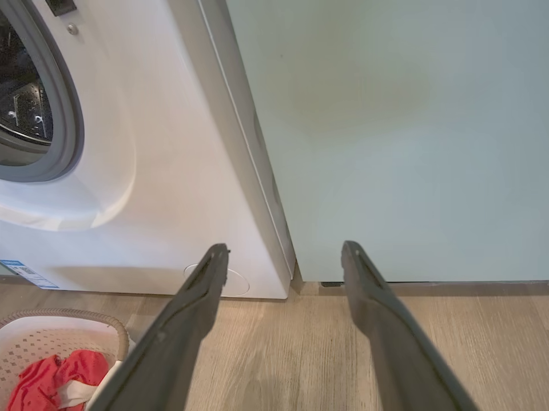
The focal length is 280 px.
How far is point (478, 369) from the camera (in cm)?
38.6
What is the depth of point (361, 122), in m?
0.24
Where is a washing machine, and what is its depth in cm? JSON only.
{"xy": [144, 170], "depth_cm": 30.5}
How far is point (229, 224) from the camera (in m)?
0.35
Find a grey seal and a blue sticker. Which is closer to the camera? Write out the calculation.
Grey seal: pixel (70, 125), depth ≈ 29.5 cm
Blue sticker: pixel (28, 274), depth ≈ 59.0 cm
Depths: 29.5 < 59.0
Answer: grey seal
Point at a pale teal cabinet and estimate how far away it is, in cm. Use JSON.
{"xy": [432, 142], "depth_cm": 24.3}
